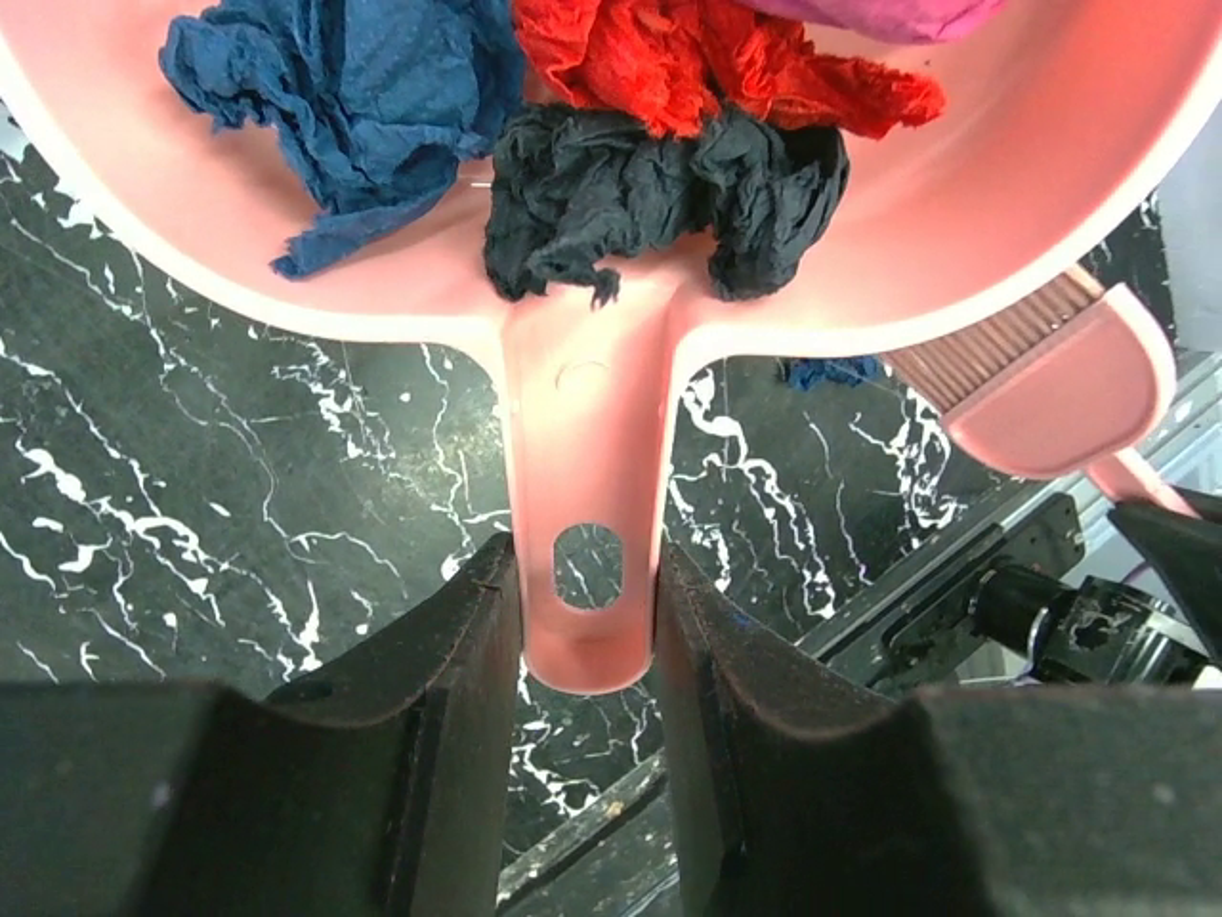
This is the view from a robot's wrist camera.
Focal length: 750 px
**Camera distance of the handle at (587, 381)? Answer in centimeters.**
11.5

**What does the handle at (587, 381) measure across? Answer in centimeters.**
2.6

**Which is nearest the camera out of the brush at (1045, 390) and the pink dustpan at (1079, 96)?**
pink dustpan

